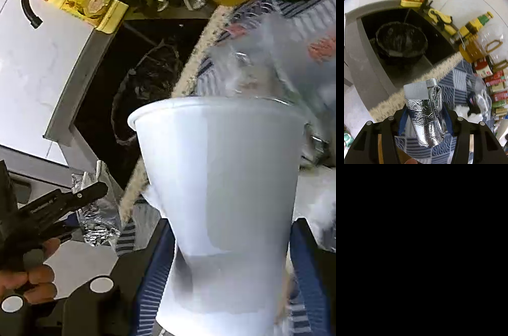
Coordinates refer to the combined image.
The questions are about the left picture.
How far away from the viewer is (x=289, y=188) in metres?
0.101

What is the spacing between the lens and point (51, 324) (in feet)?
0.234

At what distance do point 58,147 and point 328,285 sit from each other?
89.1 centimetres

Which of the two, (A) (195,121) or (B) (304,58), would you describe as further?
(B) (304,58)

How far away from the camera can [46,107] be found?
82.1 centimetres

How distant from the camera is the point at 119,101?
746 mm

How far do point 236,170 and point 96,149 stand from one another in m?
0.588

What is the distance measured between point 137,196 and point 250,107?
1.071 ft

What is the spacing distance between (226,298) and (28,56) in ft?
2.711

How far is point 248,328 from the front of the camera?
0.351 feet

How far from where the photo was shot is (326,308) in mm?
64

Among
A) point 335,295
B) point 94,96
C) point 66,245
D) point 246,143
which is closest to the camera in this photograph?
point 335,295

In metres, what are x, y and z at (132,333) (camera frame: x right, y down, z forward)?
(-0.010, 0.039, 0.067)

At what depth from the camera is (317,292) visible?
7.1cm

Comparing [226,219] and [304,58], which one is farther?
[304,58]

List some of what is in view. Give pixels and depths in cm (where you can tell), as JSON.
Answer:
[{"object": "white paper cup", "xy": [224, 170], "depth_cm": 9.2}, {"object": "clear plastic wrapper", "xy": [305, 64]}]

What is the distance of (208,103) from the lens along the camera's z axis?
0.089 m

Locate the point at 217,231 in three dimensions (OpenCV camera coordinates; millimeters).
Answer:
(16, 20, 98)
